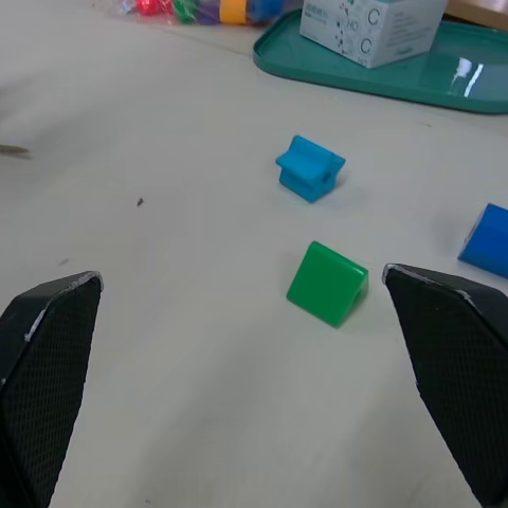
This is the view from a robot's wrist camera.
Would the green block @ (329,283) make it through a 0.012 metres-wide passage? True or false?
Answer: false
Estimate the camera's range to the green block @ (329,283). Answer in meters.
Answer: ~0.186 metres
